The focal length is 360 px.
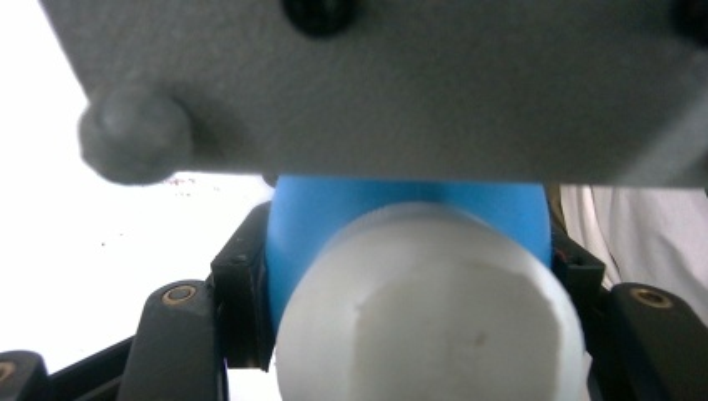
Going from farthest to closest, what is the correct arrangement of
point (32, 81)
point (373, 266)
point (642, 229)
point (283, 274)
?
point (642, 229) → point (32, 81) → point (283, 274) → point (373, 266)

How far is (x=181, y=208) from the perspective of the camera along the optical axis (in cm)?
28.9

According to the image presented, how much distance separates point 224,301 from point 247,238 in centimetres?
1.5

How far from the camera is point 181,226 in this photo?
0.955 ft

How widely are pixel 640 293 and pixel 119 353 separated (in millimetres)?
101

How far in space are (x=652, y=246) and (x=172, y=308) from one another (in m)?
0.385

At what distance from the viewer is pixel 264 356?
0.077 m

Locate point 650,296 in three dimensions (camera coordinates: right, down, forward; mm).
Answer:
(58, 19, 71)

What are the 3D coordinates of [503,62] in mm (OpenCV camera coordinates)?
(15, -14, 36)

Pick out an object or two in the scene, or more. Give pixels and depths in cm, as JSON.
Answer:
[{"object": "white cap", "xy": [429, 308], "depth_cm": 5.3}]

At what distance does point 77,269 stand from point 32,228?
0.047 metres

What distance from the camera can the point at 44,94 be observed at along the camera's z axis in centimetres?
27.5

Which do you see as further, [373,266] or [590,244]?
[590,244]

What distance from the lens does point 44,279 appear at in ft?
0.956

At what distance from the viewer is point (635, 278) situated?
34.1 cm

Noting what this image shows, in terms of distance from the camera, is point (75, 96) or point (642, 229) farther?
point (642, 229)

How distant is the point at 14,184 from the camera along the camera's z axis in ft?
0.924

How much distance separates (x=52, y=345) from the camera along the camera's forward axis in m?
0.298
